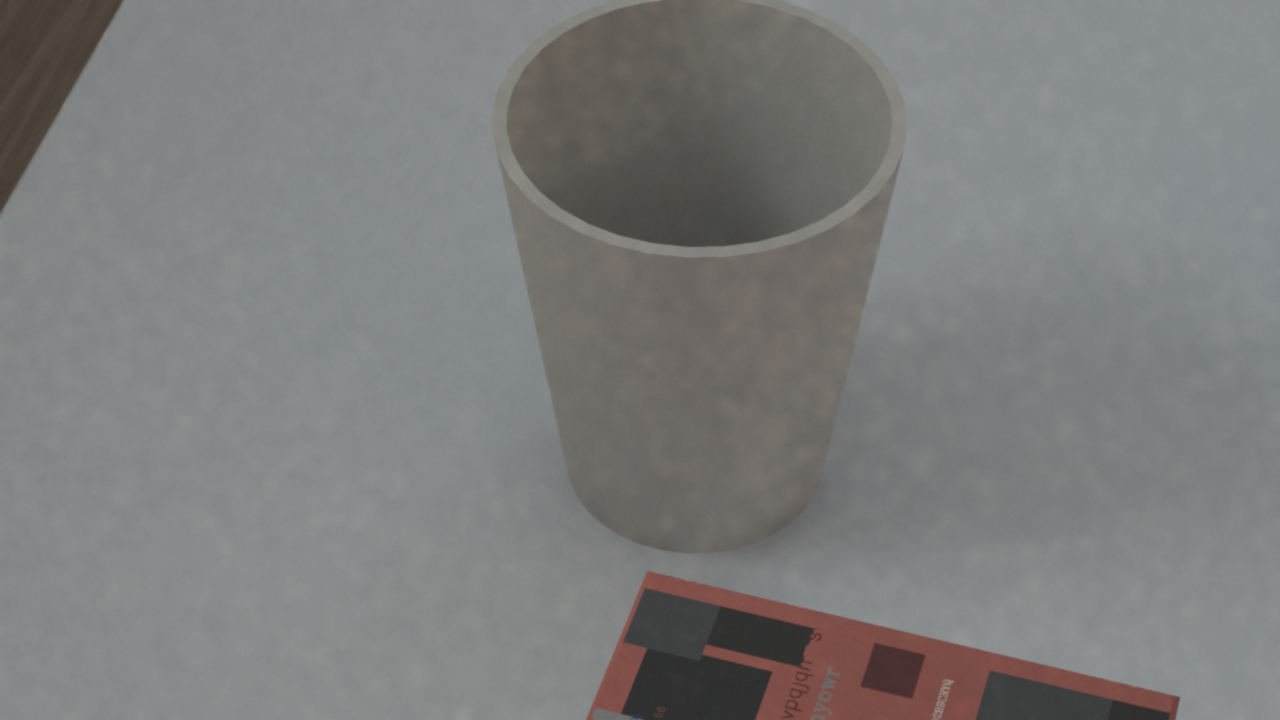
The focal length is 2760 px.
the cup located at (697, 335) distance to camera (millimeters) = 555
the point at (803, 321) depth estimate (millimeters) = 561
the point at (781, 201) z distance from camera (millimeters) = 619
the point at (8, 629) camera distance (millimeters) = 603
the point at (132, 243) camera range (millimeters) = 690
